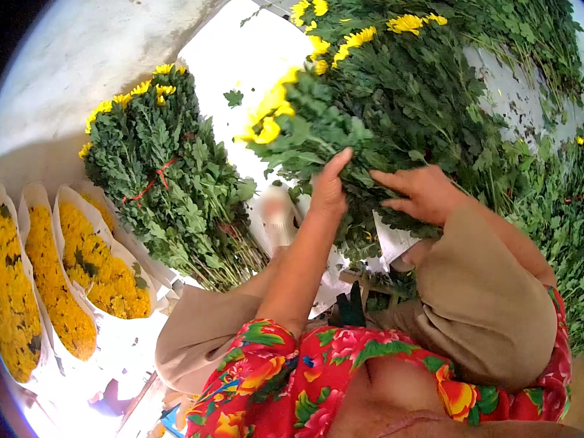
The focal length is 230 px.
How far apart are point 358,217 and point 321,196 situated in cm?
24.8

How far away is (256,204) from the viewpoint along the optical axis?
64.1 cm

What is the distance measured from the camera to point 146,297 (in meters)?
0.647

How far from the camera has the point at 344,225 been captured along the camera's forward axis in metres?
0.590

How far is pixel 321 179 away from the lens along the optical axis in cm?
36.5

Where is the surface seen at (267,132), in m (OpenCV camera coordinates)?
(-0.040, -0.131, 0.327)

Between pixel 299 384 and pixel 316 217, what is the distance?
0.834 ft

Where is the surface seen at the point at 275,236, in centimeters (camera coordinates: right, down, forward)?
(-4.5, 4.5, 59.8)

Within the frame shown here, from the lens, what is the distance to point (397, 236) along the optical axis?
1.543 ft

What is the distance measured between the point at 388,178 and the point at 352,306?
45.6cm

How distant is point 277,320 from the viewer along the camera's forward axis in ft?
1.165

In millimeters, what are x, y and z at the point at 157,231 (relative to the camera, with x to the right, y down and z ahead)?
(-405, 34, 587)

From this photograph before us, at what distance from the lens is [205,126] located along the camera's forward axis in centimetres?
61.2

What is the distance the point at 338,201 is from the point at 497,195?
0.473 metres

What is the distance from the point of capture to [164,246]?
0.640 metres

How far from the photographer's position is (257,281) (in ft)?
1.639
